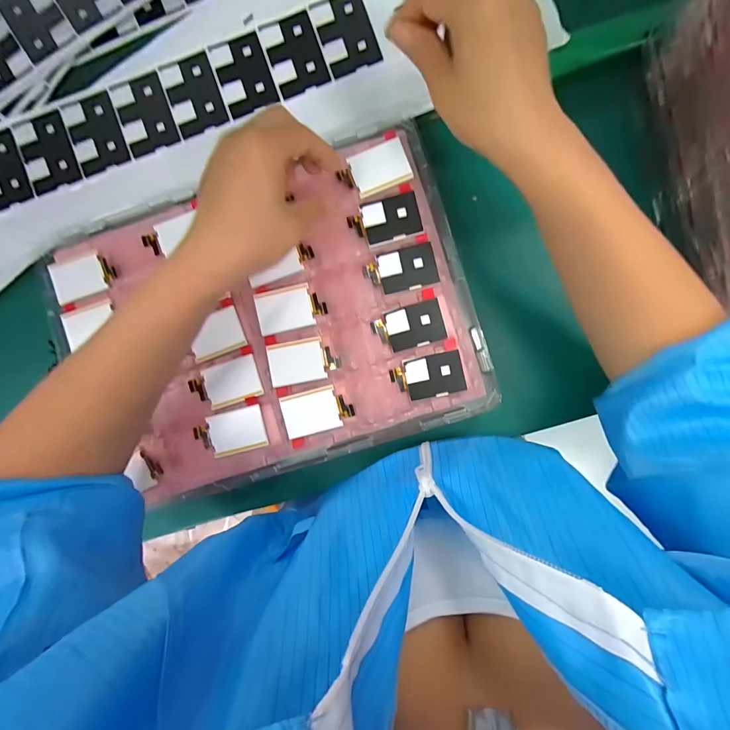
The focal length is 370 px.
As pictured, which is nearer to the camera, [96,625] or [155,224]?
[96,625]

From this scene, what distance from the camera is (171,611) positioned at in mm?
172

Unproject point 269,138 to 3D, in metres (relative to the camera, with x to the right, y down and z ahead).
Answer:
(-0.054, -0.129, 0.213)

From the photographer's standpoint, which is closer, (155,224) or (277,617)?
(277,617)

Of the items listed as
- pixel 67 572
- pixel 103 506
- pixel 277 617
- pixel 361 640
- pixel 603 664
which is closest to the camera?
pixel 603 664

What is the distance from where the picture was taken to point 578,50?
0.32 metres

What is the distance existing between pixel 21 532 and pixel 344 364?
0.694 ft

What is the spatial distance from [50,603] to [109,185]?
0.31 m

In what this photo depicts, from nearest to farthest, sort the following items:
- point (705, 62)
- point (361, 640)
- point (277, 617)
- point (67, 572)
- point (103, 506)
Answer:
point (361, 640) → point (67, 572) → point (277, 617) → point (103, 506) → point (705, 62)

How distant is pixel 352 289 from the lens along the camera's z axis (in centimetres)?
31.0

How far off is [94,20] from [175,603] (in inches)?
18.07

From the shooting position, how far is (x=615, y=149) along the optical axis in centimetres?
33.6

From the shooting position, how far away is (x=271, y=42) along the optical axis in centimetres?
32.3

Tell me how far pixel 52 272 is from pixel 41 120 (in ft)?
0.45

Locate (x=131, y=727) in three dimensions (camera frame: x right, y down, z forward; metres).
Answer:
(-0.085, 0.131, 0.135)

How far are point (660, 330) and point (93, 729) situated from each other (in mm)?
337

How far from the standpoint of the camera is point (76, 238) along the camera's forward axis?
1.057ft

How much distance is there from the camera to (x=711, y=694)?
0.12 meters

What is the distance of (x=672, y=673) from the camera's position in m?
0.12

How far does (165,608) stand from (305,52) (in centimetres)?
41.2

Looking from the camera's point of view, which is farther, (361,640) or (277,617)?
(277,617)

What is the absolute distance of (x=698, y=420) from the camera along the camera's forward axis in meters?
0.22

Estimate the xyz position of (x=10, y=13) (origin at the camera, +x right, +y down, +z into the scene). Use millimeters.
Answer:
(-300, -297, 316)
